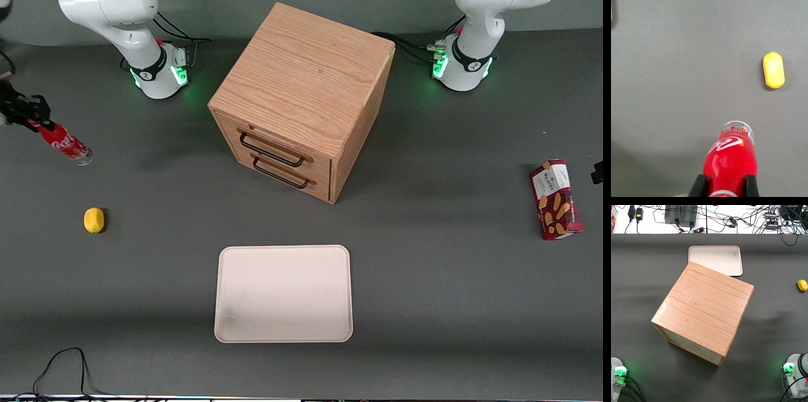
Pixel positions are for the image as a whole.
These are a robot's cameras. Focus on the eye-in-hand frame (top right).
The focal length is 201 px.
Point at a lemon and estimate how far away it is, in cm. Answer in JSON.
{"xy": [774, 70], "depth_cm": 45.0}
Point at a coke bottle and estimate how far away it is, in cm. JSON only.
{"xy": [729, 161], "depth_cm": 15.8}
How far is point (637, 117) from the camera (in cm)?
52.7
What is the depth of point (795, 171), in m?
0.533
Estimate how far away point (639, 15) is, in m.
0.486
